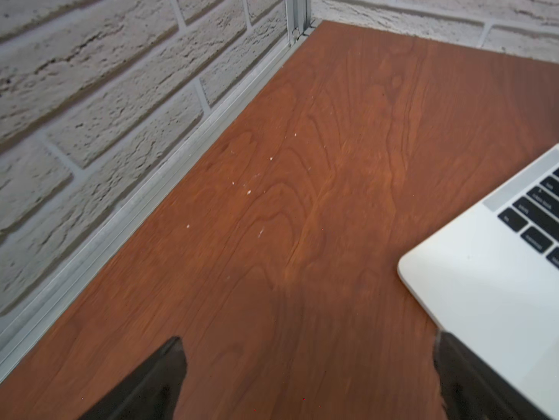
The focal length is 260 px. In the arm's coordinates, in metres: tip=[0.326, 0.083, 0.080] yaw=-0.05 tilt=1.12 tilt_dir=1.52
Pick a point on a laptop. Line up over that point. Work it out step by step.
Laptop: at (528, 290)
Where the gripper would land: (314, 366)
Gap right in the picture ≈ 0.142 m
Gap up in the picture ≈ 0.038 m
Picture right, in the arm's axes = (cos(yaw), sin(yaw)) = (cos(-0.05), sin(-0.05)) = (0.999, -0.050)
Picture up, in the arm's axes = (-sin(yaw), cos(yaw)) = (0.050, 0.999)
Move = gap right * picture right + gap up * picture up = 0.142 * (0.999, -0.050) + 0.038 * (0.050, 0.999) = (0.144, 0.031) m
Goal = tip + move = (0.326, 0.083) + (0.144, 0.031) = (0.470, 0.114) m
Length of the move = sqrt(0.144^2 + 0.031^2) = 0.147 m
Lined up before moving (within 0.02 m)? 0.147 >= 0.02, so no
